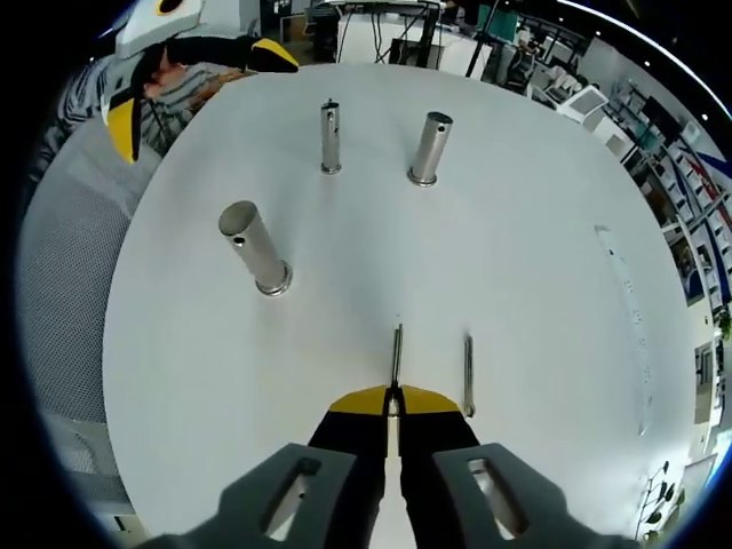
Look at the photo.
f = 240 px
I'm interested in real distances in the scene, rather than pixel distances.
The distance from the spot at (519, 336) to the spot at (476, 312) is 4.1 cm.
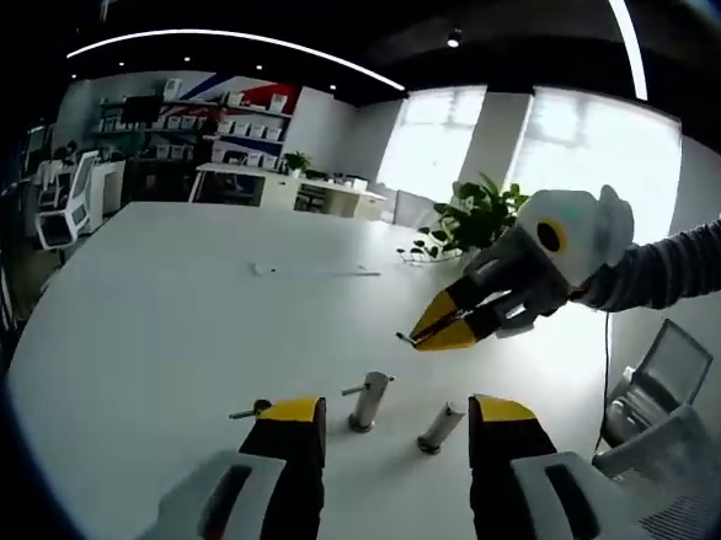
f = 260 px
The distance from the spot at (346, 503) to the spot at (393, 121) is 497.3 cm.
